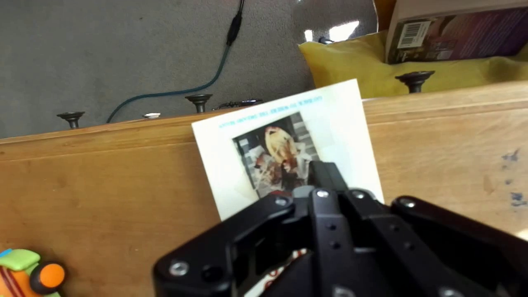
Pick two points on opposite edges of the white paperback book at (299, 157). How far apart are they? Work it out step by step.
Physical size ~ 10.5 cm
Edges: (208, 180), (369, 140)
Apparent size = sqrt((369 - 208)**2 + (180 - 140)**2) = 166 px
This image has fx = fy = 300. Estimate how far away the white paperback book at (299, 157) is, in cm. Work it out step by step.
Depth = focal length * physical size / apparent size = 300 * 10.5 / 166 = 19.0 cm
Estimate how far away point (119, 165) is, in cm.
24.9
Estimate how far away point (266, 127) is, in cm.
18.8
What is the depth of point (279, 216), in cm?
11.2
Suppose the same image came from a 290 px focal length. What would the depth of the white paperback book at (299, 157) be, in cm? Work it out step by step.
Depth = focal length * physical size / apparent size = 290 * 10.5 / 166 = 18.3 cm
